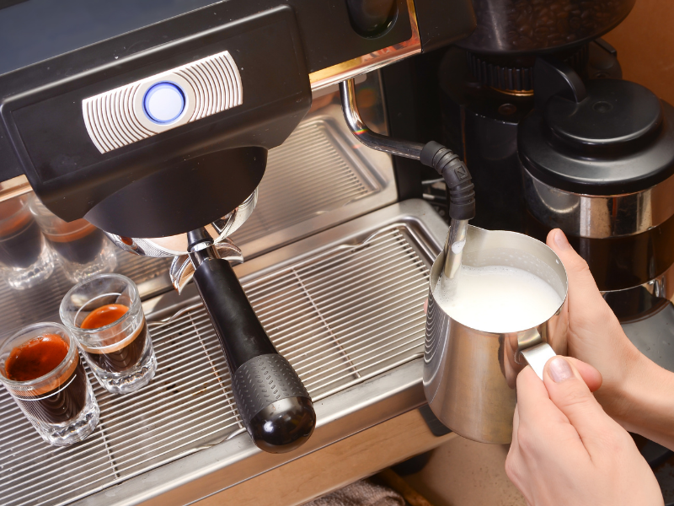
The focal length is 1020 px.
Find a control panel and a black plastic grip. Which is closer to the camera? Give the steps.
Control panel: at (163, 101), depth ≈ 49.8 cm
Black plastic grip: at (255, 365), depth ≈ 55.8 cm
Compare the depths: 49.8 < 55.8
Closer to the camera: control panel
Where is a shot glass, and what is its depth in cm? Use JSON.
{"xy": [111, 331], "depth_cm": 64.9}
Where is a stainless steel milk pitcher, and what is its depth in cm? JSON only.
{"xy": [483, 354], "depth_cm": 54.9}
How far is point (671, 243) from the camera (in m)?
0.71
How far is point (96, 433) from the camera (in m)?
0.66
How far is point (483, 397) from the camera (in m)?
0.57
